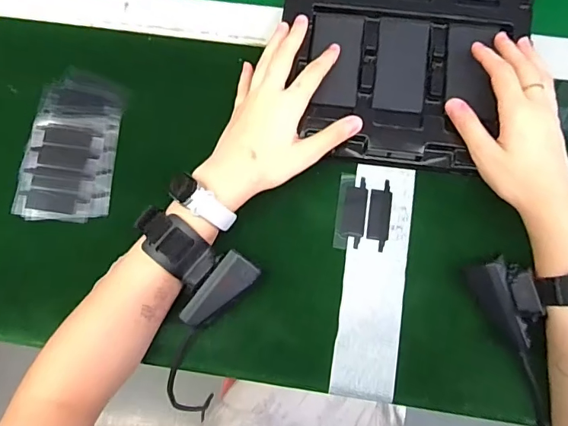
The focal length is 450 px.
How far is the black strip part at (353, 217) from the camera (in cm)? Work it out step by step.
Endpoints: (362, 177), (355, 248)
Actual span: about 6.4 cm
Span in pixels = sqrt((362 - 355)^2 + (248 - 177)^2) = 71 px
Depth = focal length * actual span / span in pixels = 450 * 6.4 / 71 = 40.6 cm
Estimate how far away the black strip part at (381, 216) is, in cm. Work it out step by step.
Endpoints: (386, 179), (378, 251)
Actual span: about 6.4 cm
Span in pixels = sqrt((386 - 378)^2 + (251 - 179)^2) = 72 px
Depth = focal length * actual span / span in pixels = 450 * 6.4 / 72 = 40.0 cm
